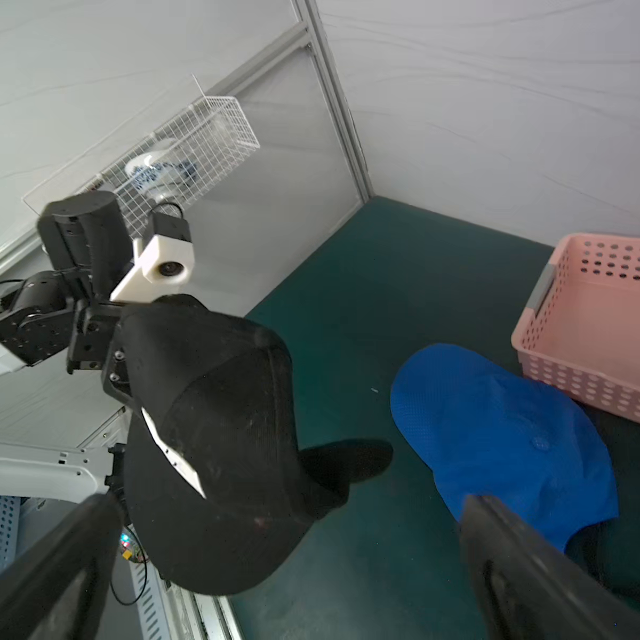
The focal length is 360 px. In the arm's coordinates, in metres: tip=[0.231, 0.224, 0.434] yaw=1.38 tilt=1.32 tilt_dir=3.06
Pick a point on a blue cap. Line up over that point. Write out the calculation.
Blue cap: at (502, 443)
Going straight down, the gripper lands: below the picture
Gap right in the picture ≈ 0.113 m
Gap up in the picture ≈ 0.169 m
Picture right, in the arm's axes = (cos(yaw), sin(yaw)) = (cos(1.38), sin(1.38)) = (0.190, 0.982)
Picture up, in the arm's axes = (-sin(yaw), cos(yaw)) = (-0.982, 0.190)
Move = gap right × picture right + gap up × picture up = 0.113 × (0.190, 0.982) + 0.169 × (-0.982, 0.190) = (-0.144, 0.143) m
Target = tip + move = (0.231, 0.224) + (-0.144, 0.143) = (0.087, 0.367) m
Length of the move = √((-0.144)² + 0.143²) = 0.203 m
Already lined up (within 0.02 m)? 0.203 ≥ 0.02, so no
